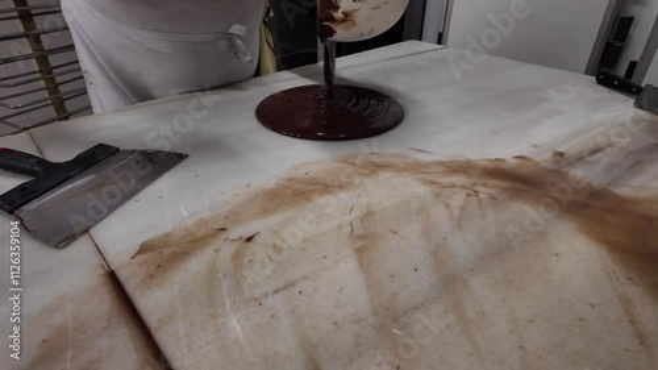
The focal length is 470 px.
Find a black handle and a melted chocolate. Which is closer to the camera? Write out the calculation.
Black handle: at (619, 83), depth ≈ 115.5 cm
Melted chocolate: at (329, 112), depth ≈ 102.7 cm
Compare the depths: 102.7 < 115.5
Closer to the camera: melted chocolate
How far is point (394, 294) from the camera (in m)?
0.62
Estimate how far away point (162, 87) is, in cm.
116.5
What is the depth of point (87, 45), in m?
1.14
